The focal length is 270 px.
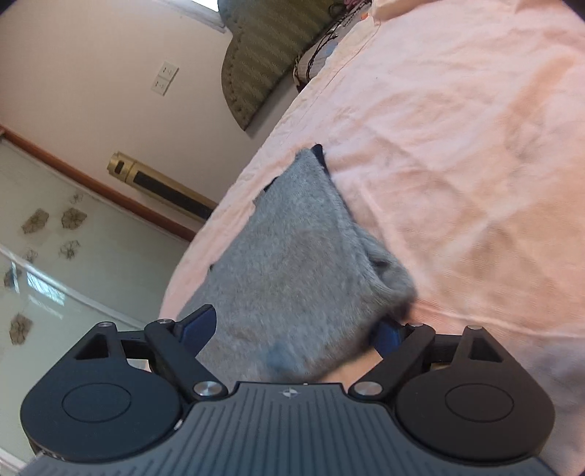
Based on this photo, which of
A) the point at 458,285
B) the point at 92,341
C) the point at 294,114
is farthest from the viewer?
the point at 294,114

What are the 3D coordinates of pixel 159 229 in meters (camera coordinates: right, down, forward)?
(-0.818, -0.103, 1.554)

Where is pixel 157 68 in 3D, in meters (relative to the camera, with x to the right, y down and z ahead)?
(-0.689, -0.914, 1.057)

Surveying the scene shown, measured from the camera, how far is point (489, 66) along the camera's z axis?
0.116m

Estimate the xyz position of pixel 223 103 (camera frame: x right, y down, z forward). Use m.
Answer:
(-0.341, -0.721, 1.222)

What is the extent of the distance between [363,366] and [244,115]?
1.363 meters

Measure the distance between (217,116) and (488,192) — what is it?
1.400m

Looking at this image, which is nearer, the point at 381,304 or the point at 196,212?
the point at 381,304

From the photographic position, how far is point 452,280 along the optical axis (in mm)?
108

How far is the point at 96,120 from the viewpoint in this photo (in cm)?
113.8

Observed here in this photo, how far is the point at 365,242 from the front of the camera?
0.158m

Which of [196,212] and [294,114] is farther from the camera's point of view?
[196,212]

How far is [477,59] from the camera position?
128mm

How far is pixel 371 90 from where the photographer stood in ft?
0.845

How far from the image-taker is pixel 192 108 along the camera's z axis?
3.981ft

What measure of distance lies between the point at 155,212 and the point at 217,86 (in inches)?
33.23

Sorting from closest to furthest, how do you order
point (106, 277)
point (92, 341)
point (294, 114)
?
point (92, 341), point (294, 114), point (106, 277)

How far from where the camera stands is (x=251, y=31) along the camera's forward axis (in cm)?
99.1

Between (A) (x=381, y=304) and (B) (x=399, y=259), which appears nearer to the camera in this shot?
(A) (x=381, y=304)

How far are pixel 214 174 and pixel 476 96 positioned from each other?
4.772 ft

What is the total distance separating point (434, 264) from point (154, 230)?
5.498ft

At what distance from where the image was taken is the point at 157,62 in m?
1.040

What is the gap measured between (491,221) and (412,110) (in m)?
0.126
